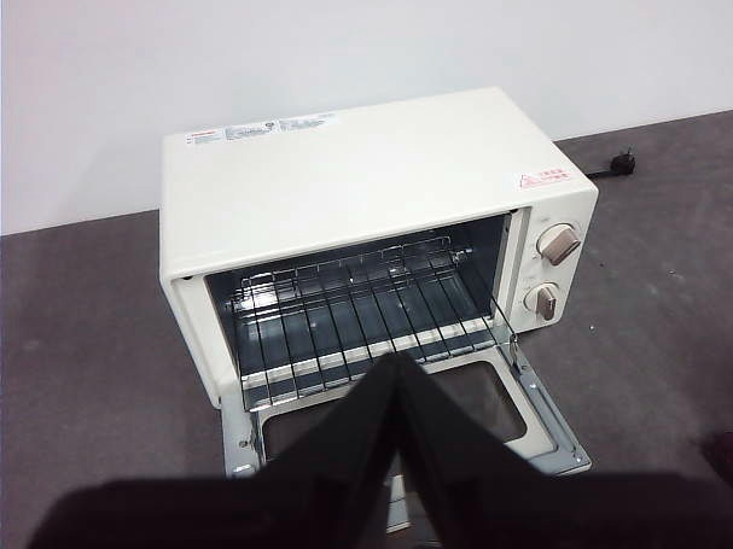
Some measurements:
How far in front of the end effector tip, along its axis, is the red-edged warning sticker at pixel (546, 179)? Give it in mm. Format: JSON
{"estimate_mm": 359}

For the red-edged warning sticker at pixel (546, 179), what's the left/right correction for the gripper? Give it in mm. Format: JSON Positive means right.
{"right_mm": 128}

